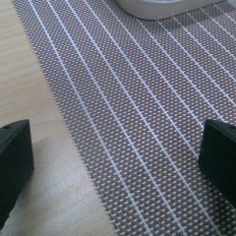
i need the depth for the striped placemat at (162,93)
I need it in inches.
Approximately 5in
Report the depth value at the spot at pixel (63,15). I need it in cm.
Approximately 15cm
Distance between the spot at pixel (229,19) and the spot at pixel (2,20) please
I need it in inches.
Approximately 7in
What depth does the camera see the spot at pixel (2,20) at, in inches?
Approximately 6in
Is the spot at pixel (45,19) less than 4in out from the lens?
No
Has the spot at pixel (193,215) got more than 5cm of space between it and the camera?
Yes
